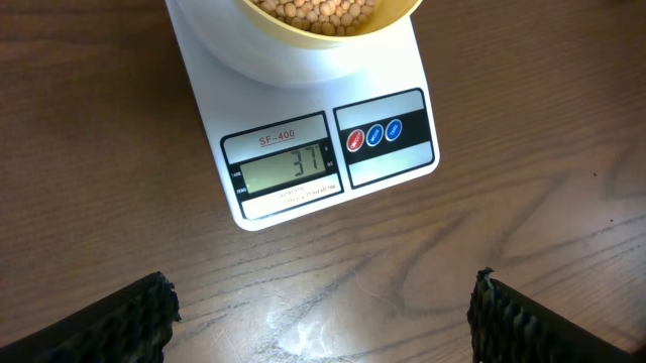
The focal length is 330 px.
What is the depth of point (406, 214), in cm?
25.1
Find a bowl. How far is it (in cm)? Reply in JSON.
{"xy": [290, 33], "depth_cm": 14.5}
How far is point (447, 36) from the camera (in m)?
0.26
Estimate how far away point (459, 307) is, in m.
0.26
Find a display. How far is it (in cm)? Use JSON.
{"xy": [297, 164], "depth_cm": 21.0}
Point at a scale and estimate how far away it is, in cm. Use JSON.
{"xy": [317, 115], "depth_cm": 20.9}
